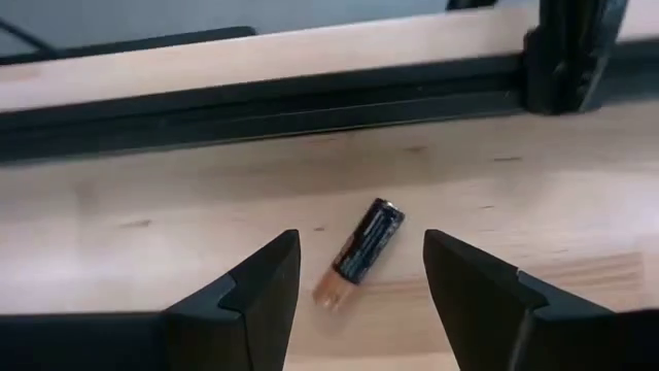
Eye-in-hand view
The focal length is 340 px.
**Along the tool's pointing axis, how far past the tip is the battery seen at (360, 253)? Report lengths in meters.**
0.020

